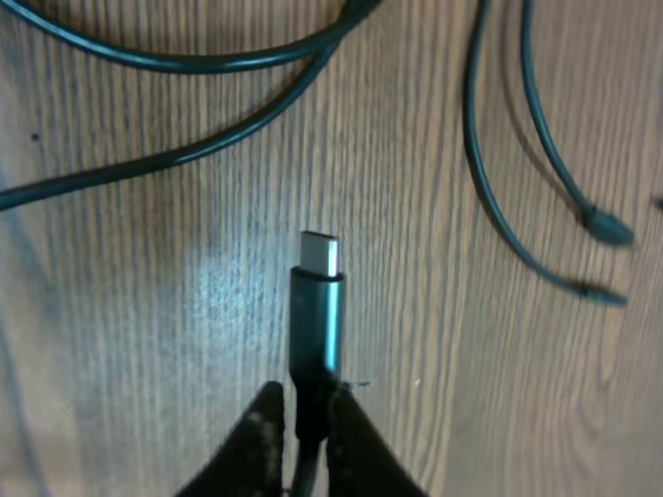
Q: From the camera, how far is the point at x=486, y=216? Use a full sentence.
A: Seen from the camera, the point at x=486, y=216 lies at a depth of 20.1cm.
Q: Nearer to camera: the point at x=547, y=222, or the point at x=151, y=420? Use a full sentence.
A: Between the point at x=547, y=222 and the point at x=151, y=420, the lens is nearest to the point at x=151, y=420.
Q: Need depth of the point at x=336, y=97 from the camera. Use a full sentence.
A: The estimated depth of the point at x=336, y=97 from the camera is 15.6cm.
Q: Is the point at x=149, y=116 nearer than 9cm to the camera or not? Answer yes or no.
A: No.
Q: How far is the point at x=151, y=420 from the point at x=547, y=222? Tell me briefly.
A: Straight-line distance, the point at x=151, y=420 to the point at x=547, y=222: 19.3cm.
